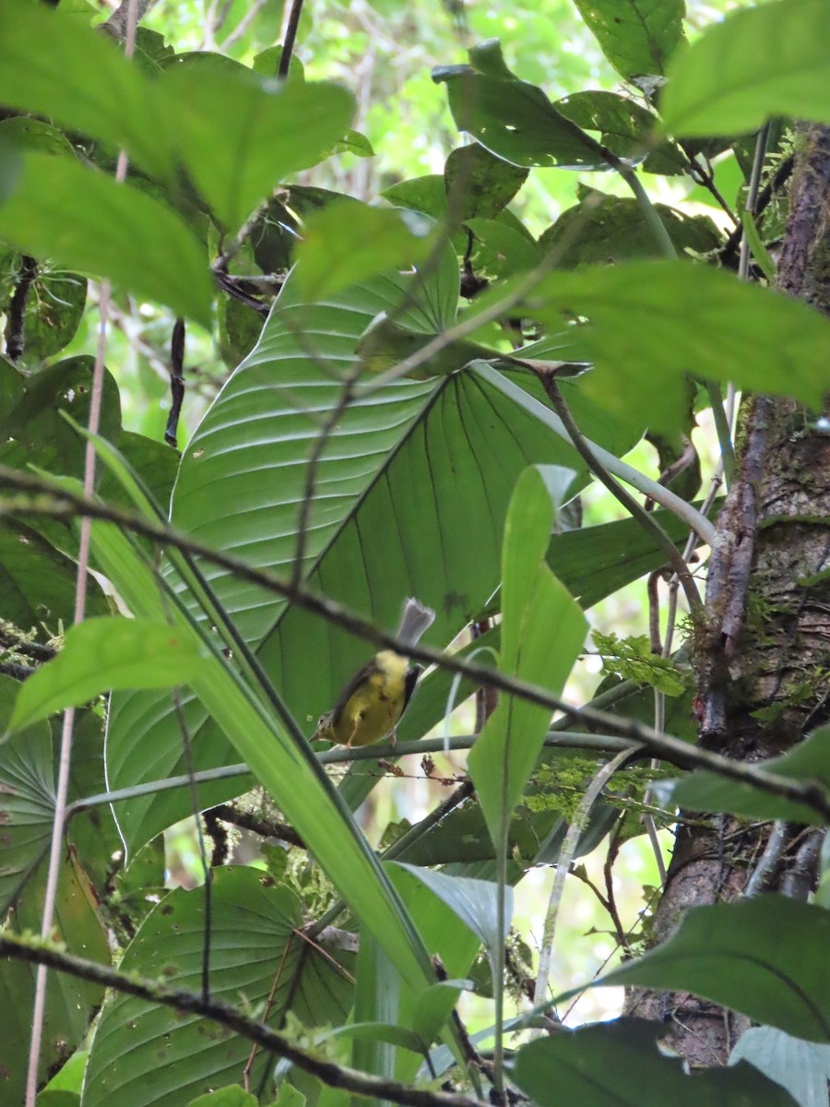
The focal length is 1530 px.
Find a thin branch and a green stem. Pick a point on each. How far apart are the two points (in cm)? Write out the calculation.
Thin branch: pixel (337, 757), depth ≈ 98.9 cm
Green stem: pixel (673, 255), depth ≈ 106.6 cm
Difference across the image ≈ 41.1 cm
Depth difference = 106.6 − 98.9 = 7.7 cm
Total distance = √(difference across the image² + depth difference²) = √(41.1² + 7.7²) = 41.8 cm
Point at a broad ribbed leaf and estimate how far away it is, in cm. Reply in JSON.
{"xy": [355, 513], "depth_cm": 110.6}
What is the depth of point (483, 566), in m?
1.12
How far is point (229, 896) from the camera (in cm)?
103.8
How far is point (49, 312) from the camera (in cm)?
129.5
